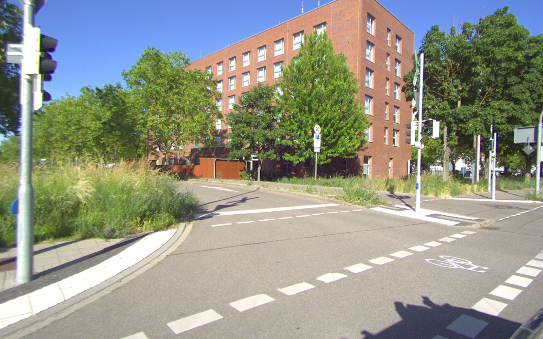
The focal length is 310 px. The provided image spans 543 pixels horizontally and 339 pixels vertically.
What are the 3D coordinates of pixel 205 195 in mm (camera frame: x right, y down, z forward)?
(-2820, 1067, 13374)

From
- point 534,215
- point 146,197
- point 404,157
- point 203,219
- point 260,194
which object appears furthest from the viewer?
point 404,157

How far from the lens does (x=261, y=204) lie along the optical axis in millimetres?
11101

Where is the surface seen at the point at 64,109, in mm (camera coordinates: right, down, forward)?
(-28977, -8080, 44727)

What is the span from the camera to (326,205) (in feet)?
37.0

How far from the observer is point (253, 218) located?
8.37 meters

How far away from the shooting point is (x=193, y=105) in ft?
113

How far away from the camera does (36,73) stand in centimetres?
389

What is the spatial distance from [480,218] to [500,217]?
1.11 m

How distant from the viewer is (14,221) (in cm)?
631

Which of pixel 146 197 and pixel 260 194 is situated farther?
pixel 260 194

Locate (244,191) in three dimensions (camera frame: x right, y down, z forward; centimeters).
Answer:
(-135, 104, 1552)

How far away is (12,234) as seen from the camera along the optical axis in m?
5.71

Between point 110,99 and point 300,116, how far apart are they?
72.9ft

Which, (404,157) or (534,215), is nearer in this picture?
(534,215)

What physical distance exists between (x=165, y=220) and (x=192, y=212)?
1.65 m

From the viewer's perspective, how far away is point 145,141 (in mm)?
43459

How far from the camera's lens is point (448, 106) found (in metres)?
19.1

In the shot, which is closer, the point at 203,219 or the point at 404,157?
the point at 203,219

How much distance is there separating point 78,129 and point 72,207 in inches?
1701

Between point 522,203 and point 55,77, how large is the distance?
17836mm

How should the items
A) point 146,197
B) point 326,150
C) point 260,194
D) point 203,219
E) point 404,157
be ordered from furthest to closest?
1. point 404,157
2. point 326,150
3. point 260,194
4. point 203,219
5. point 146,197

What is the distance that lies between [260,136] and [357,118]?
28.1 feet
